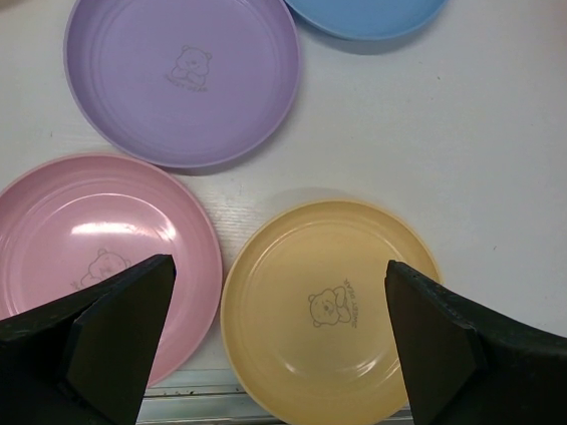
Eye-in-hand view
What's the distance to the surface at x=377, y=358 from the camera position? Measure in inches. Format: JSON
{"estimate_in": 14.0}
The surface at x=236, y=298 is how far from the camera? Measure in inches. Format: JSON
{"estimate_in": 13.6}
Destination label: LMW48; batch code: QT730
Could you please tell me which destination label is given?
LMW48
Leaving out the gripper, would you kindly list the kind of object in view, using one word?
Plates
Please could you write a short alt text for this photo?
Four plates in different pastel colours lie on a white surface, with two black gripper fingers in front.
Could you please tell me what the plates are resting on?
A white surface
